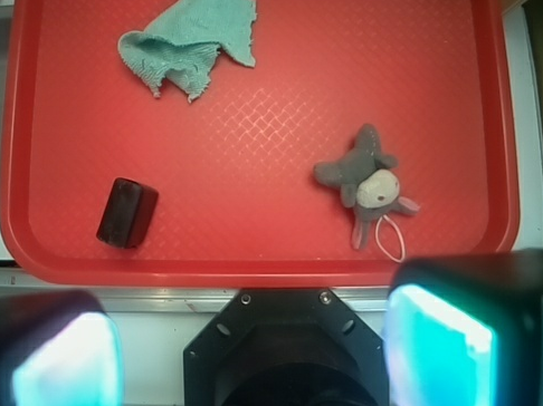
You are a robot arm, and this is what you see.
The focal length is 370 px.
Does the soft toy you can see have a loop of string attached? Yes, a thin loop of string is attached to it.
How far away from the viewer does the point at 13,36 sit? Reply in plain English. About 293 millimetres from the camera.
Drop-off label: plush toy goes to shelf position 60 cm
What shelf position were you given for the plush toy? 60 cm
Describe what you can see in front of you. A red tray with a textured surface holds a teal cloth near the top, a dark block on the left and a grey plush animal with a loop of string on the right. The tray sits on a pale surface. Parts of a gripper, with a black mount and two glowing bluish-white tips, show along the bottom edge.
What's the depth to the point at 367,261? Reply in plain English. Roughly 311 millimetres.
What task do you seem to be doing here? I seem to be picking up or sorting small items on a tray.
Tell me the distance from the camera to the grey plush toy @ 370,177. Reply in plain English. Maybe 285 millimetres.
